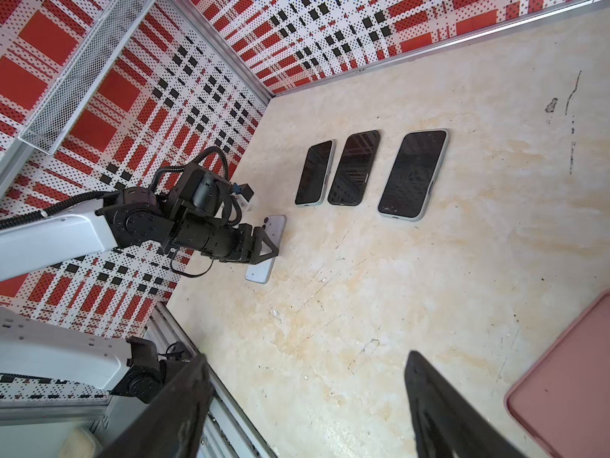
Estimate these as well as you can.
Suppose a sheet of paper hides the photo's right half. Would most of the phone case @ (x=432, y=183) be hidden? yes
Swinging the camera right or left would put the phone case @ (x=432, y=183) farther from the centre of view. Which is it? left
